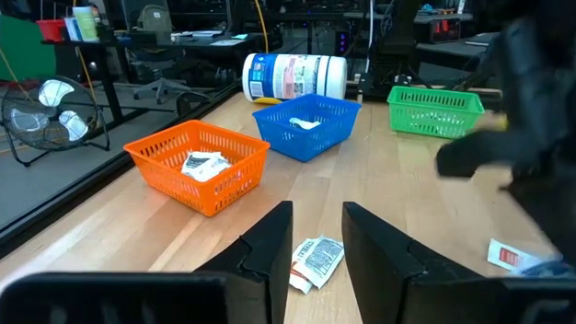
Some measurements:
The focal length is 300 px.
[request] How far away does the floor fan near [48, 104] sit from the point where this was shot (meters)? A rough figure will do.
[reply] About 2.0 metres.
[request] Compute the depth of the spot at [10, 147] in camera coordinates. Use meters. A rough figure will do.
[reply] About 2.0 metres.
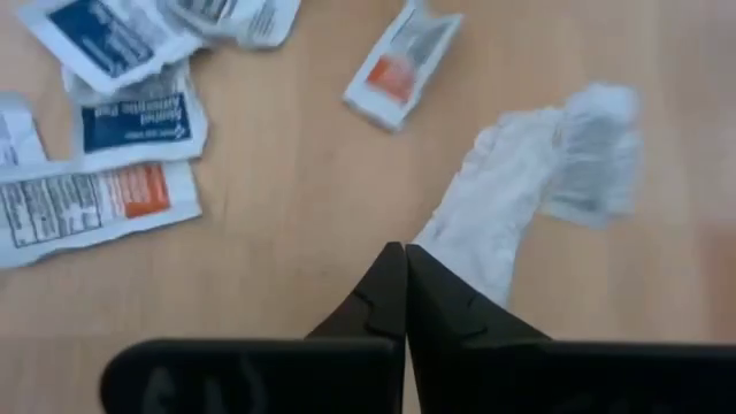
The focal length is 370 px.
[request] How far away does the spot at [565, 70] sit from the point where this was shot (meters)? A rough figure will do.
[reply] About 0.2 metres.
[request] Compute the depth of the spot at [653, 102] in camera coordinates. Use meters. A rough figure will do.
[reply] About 0.2 metres.
